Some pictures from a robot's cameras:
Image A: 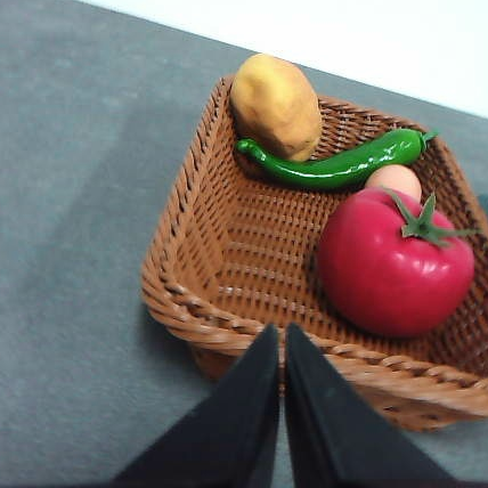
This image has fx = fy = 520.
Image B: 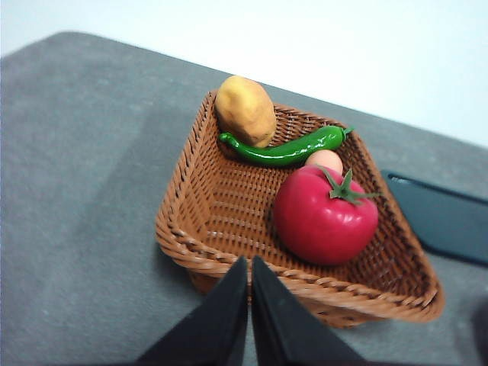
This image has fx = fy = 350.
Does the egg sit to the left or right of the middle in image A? right
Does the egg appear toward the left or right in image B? right
